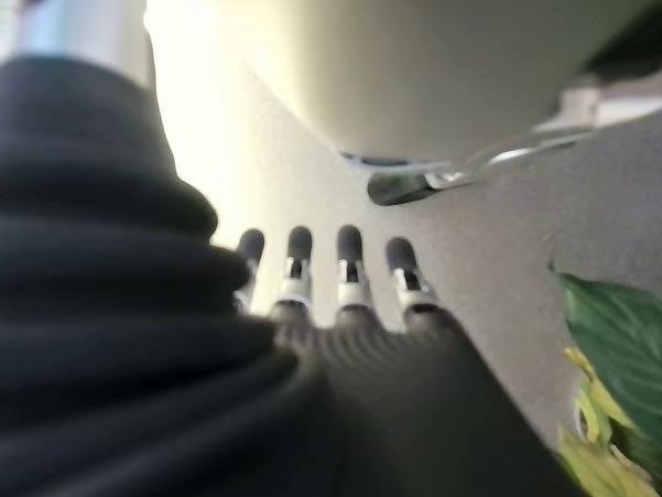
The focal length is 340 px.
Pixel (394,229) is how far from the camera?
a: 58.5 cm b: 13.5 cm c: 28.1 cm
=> a: 58.5 cm
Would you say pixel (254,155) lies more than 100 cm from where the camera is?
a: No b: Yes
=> a: No
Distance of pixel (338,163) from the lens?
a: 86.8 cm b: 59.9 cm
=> b: 59.9 cm
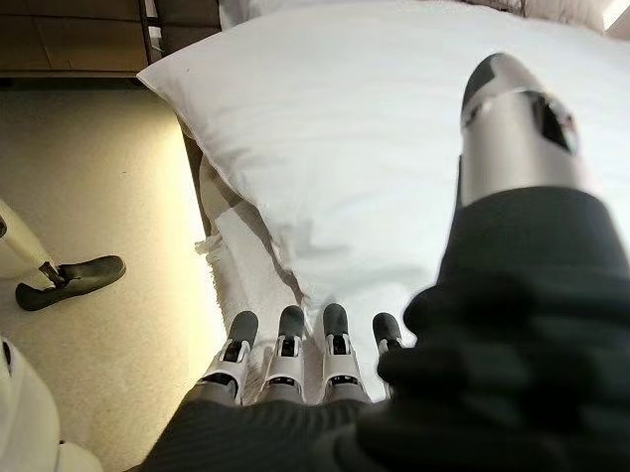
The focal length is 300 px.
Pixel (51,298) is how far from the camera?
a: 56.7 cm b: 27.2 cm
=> a: 56.7 cm
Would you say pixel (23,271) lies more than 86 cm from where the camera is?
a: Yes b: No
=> b: No
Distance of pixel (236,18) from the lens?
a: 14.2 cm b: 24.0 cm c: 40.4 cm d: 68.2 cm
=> d: 68.2 cm
